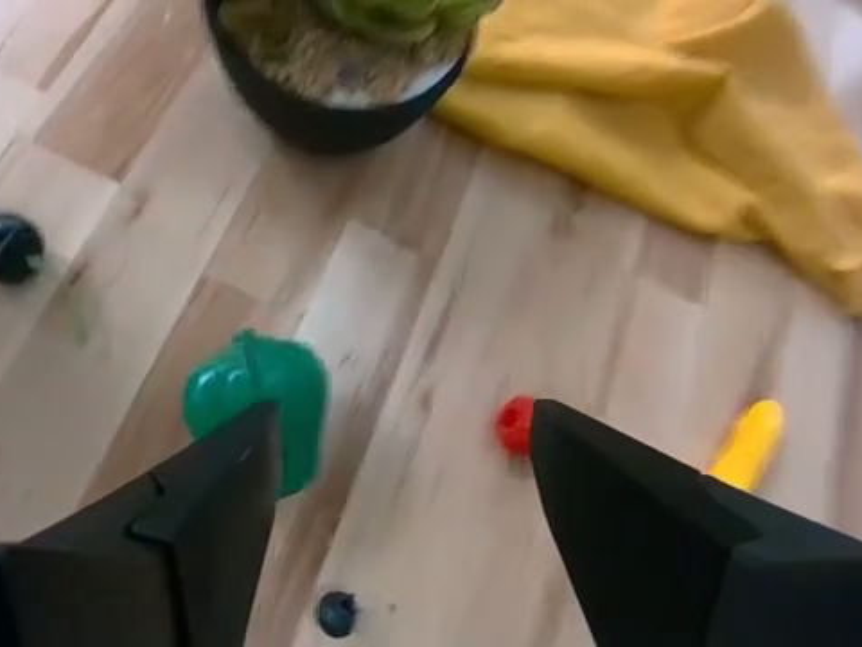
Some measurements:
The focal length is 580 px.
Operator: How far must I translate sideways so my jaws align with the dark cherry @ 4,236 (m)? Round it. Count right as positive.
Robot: -0.13
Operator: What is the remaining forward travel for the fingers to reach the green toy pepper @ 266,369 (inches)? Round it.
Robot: 3
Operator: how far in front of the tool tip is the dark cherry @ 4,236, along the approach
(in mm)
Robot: 99
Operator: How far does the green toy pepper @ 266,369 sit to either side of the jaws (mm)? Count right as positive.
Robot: -41
